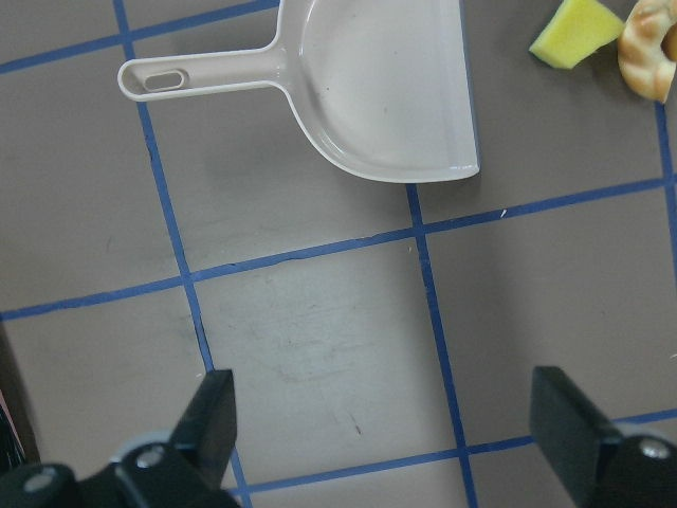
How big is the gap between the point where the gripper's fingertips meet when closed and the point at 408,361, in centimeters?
35.8

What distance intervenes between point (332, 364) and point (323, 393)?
0.03 metres

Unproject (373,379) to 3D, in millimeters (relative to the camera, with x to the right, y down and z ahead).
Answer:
(28, 131, 511)

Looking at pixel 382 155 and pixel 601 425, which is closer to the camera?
pixel 601 425

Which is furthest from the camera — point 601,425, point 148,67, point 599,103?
point 599,103

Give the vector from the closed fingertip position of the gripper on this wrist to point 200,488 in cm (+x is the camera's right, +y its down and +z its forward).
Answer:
(-3.5, -0.1, -8.1)

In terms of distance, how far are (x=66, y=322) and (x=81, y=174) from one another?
0.16m

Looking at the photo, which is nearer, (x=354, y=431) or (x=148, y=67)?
(x=148, y=67)

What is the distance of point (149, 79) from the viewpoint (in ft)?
1.30

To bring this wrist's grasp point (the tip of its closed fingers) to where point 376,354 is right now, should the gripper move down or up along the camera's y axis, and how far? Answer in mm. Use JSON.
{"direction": "down", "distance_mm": 65}

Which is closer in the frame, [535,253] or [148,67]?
[148,67]

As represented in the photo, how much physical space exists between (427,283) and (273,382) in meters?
0.19

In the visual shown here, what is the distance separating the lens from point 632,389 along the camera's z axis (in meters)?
0.50

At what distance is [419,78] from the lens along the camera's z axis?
0.46 meters

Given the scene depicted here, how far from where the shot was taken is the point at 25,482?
0.09 m

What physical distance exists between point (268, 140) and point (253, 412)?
0.924 feet

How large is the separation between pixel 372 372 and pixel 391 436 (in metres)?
0.07

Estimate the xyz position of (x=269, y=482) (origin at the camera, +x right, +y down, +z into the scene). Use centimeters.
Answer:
(-8.4, 24.8, 53.4)

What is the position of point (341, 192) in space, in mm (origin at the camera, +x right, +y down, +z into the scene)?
(-6, -59, 484)

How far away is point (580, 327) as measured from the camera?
1.616ft

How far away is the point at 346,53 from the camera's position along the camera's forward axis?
1.517 feet

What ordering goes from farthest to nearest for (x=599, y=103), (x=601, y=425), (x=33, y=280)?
(x=33, y=280), (x=599, y=103), (x=601, y=425)

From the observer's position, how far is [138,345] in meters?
0.52

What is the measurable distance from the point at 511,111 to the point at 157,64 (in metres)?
0.31

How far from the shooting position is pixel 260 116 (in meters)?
0.48

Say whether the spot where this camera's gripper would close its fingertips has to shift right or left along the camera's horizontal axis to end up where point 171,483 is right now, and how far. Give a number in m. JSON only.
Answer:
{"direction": "left", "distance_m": 0.041}

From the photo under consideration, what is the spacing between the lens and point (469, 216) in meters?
0.48
